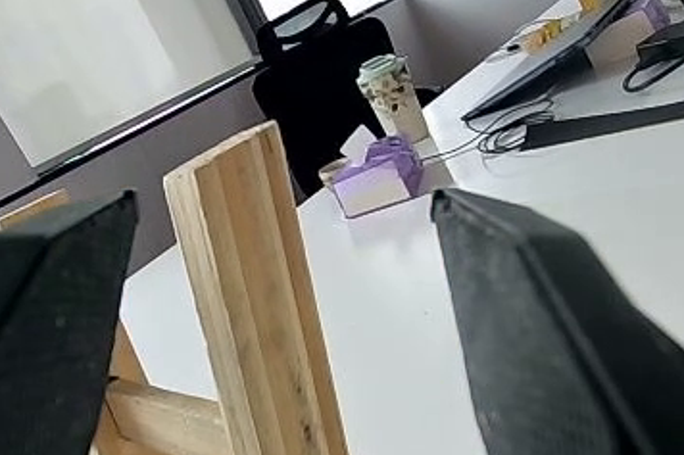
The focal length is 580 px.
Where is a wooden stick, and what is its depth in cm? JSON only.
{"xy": [229, 196], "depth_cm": 16.6}
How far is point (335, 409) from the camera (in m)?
0.20
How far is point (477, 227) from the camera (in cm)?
8.5
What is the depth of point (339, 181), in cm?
78.2
